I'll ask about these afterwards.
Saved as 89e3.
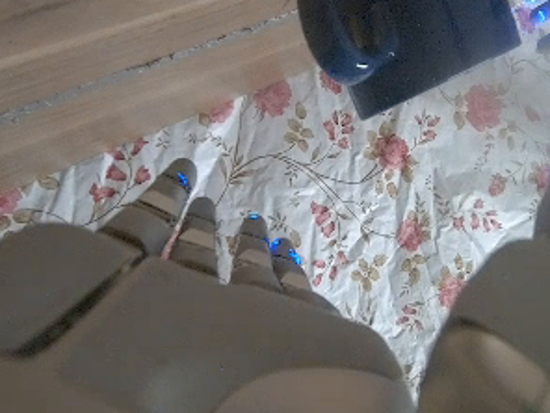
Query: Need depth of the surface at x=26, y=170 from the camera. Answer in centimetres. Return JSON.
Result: {"result_cm": 47.5}
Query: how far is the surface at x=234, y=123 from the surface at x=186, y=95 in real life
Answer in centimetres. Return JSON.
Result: {"result_cm": 14.9}
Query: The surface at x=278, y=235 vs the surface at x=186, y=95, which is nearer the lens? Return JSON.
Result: {"result": "surface at x=186, y=95"}
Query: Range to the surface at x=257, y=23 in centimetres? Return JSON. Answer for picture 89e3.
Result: {"result_cm": 34.2}
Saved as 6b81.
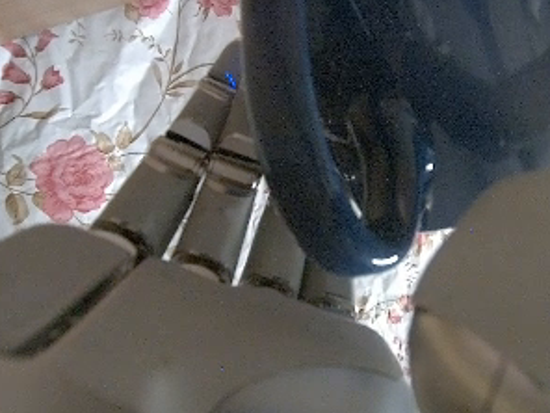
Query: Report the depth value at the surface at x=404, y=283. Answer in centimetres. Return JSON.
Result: {"result_cm": 64.1}
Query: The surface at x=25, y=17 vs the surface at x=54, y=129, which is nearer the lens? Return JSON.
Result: {"result": "surface at x=25, y=17"}
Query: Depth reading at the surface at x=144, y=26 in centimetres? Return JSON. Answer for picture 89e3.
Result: {"result_cm": 26.2}
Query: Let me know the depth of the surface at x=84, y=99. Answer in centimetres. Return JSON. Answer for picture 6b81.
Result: {"result_cm": 48.5}
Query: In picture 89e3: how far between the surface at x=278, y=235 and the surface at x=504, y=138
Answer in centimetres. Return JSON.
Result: {"result_cm": 43.6}
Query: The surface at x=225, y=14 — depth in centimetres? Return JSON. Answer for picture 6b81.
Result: {"result_cm": 52.7}
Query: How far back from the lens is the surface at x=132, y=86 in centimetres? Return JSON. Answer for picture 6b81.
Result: {"result_cm": 50.4}
